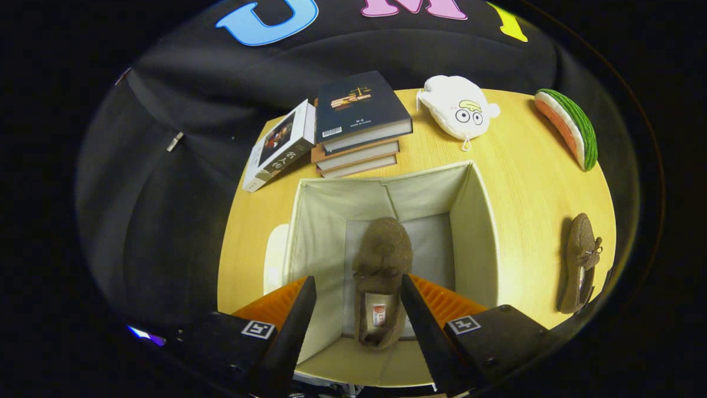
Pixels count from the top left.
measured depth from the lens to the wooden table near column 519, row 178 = 29 cm.
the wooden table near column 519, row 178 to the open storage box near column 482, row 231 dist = 27 cm.
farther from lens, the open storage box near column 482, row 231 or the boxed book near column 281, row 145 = The boxed book.
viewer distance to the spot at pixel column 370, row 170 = 40 cm.
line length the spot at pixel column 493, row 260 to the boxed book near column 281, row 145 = 43 cm.
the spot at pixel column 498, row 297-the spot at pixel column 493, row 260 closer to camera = The spot at pixel column 498, row 297.
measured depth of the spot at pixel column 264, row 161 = 42 cm.
